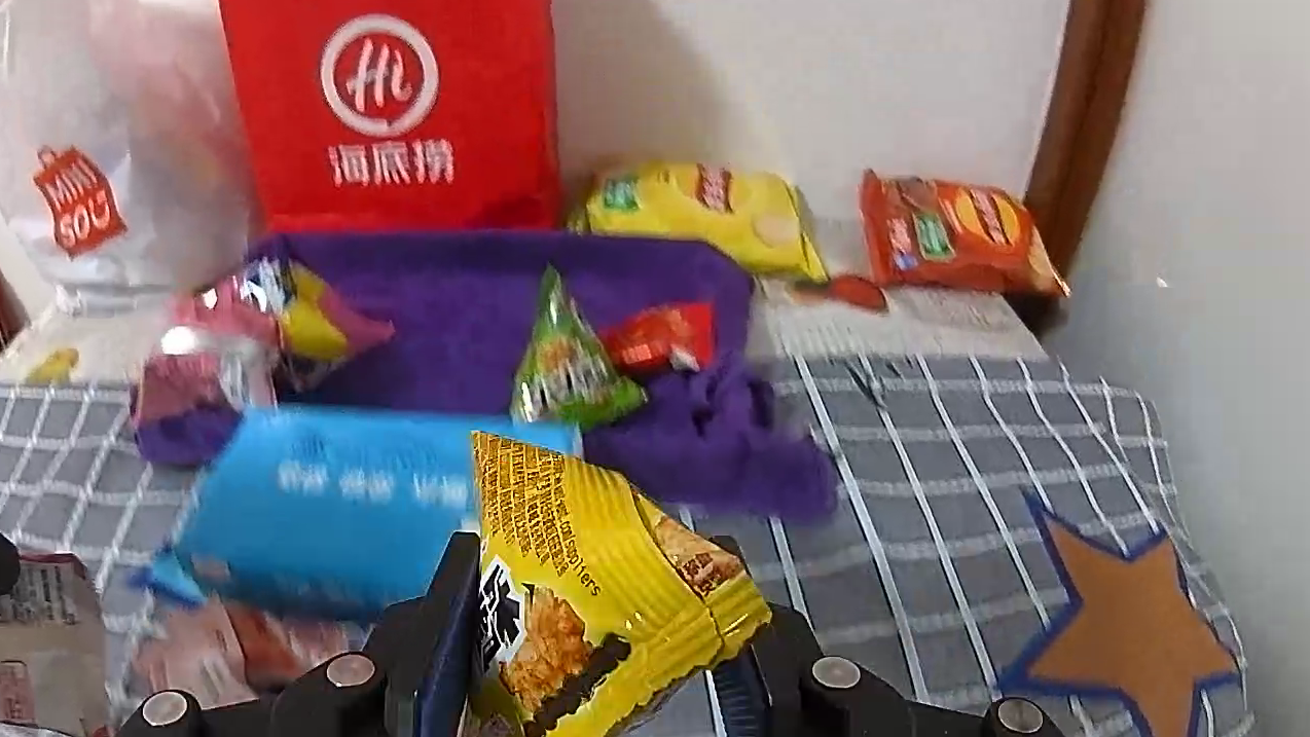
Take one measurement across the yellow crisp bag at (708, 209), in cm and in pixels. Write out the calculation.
Real size ~ 16.4 cm
Edges: (599, 182), (808, 235)
Apparent size = sqrt((808 - 599)**2 + (235 - 182)**2) = 216 px
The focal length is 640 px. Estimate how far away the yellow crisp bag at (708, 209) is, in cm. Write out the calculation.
Distance = focal length * real size / apparent size = 640 * 16.4 / 216 = 48.6 cm
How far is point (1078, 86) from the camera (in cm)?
39.6
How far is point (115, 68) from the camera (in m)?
0.31
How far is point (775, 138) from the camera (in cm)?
49.6
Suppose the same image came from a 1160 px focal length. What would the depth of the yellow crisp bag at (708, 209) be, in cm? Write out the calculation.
Distance = focal length * real size / apparent size = 1160 * 16.4 / 216 = 88.1 cm
